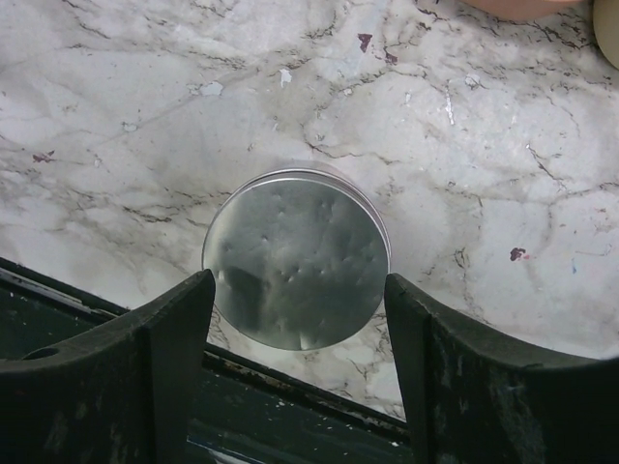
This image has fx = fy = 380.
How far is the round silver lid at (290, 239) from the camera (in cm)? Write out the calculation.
Physical size ≈ 8.3 cm
Edges: (266, 173), (329, 345)
Size in pixels = √((329 − 266)² + (345 − 173)²) = 183 px
Distance from the camera = focal length × physical size ÷ size in pixels = 380 × 8.3 ÷ 183 = 17.2 cm
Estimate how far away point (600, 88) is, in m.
0.20
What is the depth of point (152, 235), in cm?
23.7
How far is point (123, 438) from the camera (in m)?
0.08
